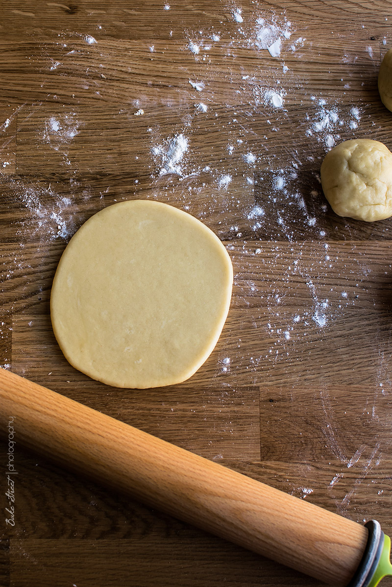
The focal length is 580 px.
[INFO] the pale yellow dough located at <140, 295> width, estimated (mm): 130
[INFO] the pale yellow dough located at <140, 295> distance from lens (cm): 40
